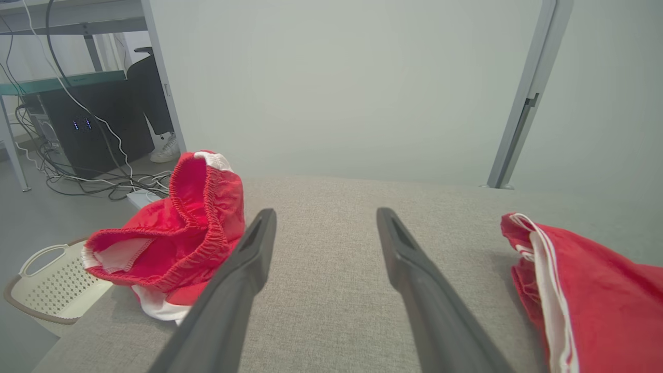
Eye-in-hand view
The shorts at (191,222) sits 9.0 inches from the camera.
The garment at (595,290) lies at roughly 7.9 inches from the camera.
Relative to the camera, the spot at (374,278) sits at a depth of 10.5 inches.
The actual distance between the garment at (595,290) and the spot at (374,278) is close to 7.4 inches.
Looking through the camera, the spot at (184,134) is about 32.5 inches away.
